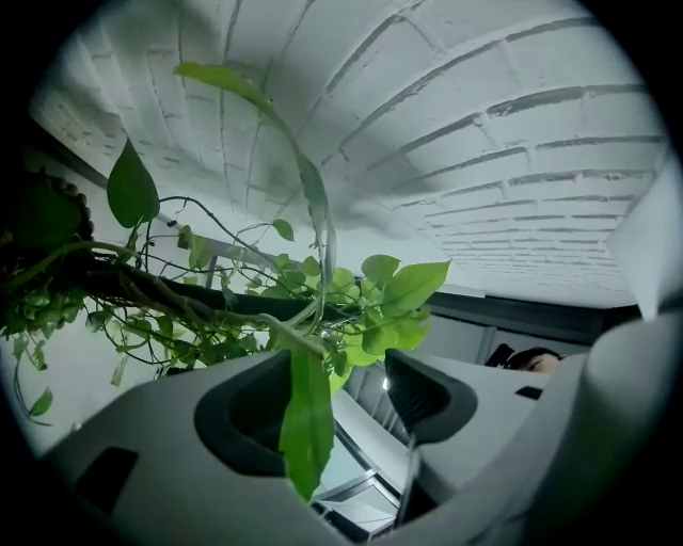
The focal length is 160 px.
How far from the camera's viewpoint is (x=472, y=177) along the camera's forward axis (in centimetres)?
19.7

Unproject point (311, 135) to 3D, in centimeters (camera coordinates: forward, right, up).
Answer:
(20.5, -4.6, 21.3)

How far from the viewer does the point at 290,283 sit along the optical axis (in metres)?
0.53

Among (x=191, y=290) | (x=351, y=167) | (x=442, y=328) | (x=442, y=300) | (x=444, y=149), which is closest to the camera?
(x=444, y=149)

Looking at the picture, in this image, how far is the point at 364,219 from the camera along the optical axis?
477 mm

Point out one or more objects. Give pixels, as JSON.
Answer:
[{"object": "narrow leaf", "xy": [307, 428]}]

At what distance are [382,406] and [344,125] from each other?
12.165ft

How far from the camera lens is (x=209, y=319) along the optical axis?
0.31 m

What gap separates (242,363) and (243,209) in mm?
701

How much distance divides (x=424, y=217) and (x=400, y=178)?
0.15 meters

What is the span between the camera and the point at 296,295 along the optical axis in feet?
1.70

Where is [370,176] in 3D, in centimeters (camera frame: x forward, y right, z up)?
(27.8, 5.8, 18.4)

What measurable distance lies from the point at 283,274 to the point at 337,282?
271 millimetres

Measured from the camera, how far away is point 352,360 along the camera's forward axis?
42.2 centimetres

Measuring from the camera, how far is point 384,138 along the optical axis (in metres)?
0.18

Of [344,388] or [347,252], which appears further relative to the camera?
[344,388]

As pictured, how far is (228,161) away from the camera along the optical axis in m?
0.28

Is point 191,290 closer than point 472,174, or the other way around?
point 472,174
